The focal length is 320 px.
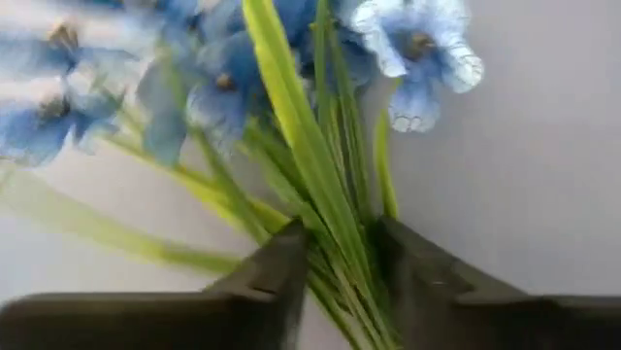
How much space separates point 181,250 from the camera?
12.3cm

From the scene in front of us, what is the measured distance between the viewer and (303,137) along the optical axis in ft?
0.31

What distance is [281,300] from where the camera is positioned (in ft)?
0.20

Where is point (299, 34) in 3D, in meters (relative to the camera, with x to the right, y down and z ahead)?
(-0.005, -0.044, 0.096)

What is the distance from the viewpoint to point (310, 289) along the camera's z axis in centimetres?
10.3

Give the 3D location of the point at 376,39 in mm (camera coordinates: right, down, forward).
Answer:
(17, -38, 88)

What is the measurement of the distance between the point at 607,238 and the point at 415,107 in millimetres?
62

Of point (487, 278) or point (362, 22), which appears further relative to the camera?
point (362, 22)

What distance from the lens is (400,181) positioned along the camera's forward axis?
9.6cm

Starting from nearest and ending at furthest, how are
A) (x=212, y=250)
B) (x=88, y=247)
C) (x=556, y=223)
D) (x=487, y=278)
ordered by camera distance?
(x=487, y=278) → (x=556, y=223) → (x=212, y=250) → (x=88, y=247)

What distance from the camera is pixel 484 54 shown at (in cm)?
8.9

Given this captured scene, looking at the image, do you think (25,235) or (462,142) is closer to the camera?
(462,142)

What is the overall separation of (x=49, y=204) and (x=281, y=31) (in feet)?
0.45

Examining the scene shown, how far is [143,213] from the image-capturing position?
0.418 ft

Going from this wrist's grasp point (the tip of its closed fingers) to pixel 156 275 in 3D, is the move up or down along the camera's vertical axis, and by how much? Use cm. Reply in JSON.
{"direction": "down", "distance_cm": 2.3}

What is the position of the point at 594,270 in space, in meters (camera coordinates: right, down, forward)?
(0.072, 0.024, 0.080)

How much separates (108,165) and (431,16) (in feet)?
0.43

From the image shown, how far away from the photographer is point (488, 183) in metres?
0.09

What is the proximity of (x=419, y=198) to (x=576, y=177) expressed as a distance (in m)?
0.04

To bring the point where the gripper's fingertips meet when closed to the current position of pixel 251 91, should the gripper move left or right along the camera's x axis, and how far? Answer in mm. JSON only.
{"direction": "left", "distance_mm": 31}

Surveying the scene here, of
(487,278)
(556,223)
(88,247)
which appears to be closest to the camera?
(487,278)

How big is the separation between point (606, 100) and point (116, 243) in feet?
0.58

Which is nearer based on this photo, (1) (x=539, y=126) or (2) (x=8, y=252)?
(1) (x=539, y=126)

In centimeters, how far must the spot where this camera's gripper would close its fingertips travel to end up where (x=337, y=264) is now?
1.5

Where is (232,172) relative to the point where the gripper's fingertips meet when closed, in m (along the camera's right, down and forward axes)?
(-0.040, -0.020, 0.002)

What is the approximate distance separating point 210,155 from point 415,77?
0.07 m

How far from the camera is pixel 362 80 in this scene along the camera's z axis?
0.10 m
